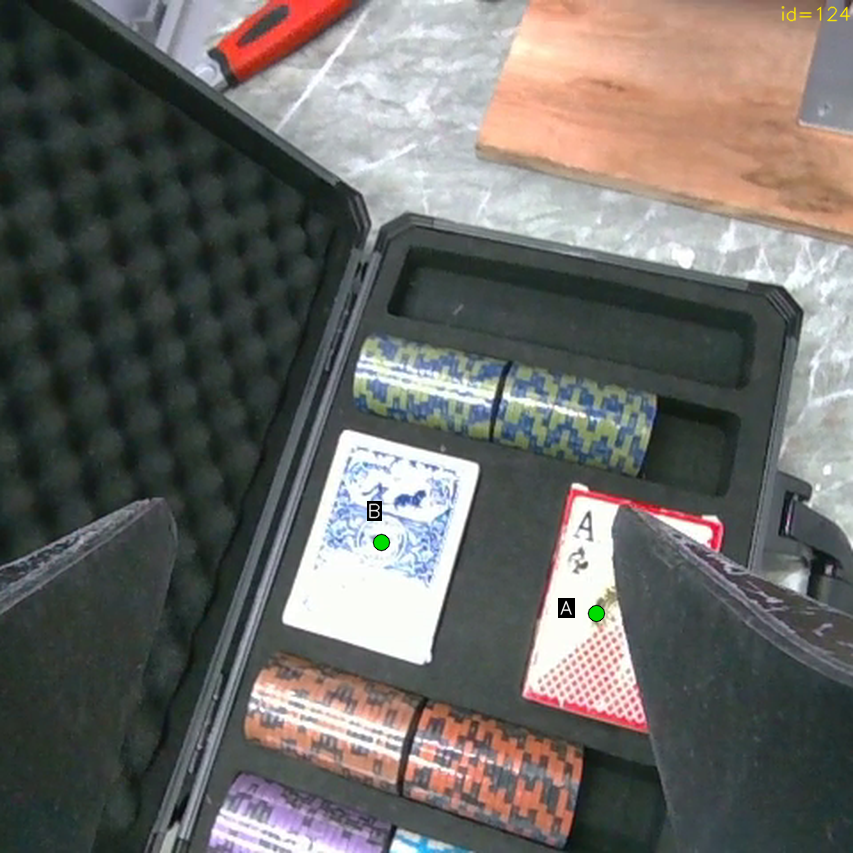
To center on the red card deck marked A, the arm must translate right.
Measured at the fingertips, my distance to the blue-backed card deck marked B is 193 mm.
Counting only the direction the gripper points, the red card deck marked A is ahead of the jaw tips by 62 mm.
